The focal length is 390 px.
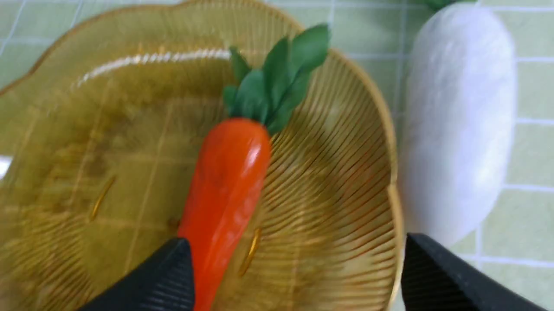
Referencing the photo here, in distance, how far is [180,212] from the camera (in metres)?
0.23

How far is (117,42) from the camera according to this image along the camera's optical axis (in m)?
0.23

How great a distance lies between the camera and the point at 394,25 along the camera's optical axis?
0.27 m

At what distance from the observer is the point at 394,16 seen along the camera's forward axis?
27.1 centimetres

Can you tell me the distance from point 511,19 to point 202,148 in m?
0.22

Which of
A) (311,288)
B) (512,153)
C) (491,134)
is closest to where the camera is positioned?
(491,134)

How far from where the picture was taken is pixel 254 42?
223mm

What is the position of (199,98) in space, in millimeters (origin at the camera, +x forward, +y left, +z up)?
(249, 55, 41)

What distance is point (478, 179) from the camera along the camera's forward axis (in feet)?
0.58

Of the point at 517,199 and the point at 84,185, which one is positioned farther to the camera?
the point at 84,185

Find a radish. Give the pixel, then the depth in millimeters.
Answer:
(458, 125), 183 millimeters

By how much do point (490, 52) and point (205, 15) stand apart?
15.6 centimetres

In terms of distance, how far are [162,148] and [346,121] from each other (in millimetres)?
117

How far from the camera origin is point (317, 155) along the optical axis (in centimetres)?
22.6

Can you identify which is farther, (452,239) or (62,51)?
(62,51)

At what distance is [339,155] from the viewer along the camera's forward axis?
0.22m

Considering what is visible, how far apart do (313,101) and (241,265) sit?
101mm

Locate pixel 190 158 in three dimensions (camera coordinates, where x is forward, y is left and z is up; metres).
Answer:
(0.246, 0.059, 0.002)
